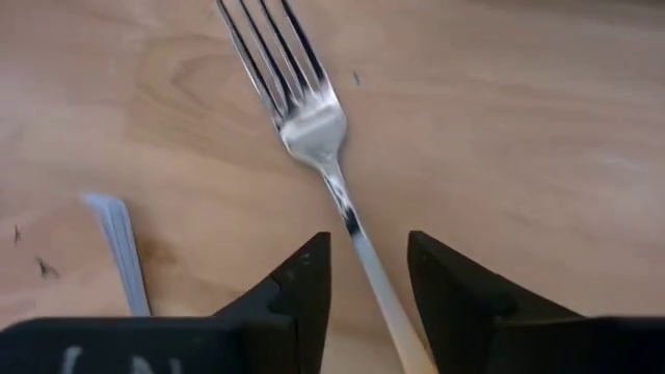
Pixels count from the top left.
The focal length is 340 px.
gripper aim correction toward the fork at <311, 124> (metres; use signs: + is right and down) = -0.019, -0.036
the fork at <311, 124> depth (from camera) (metres) = 0.122
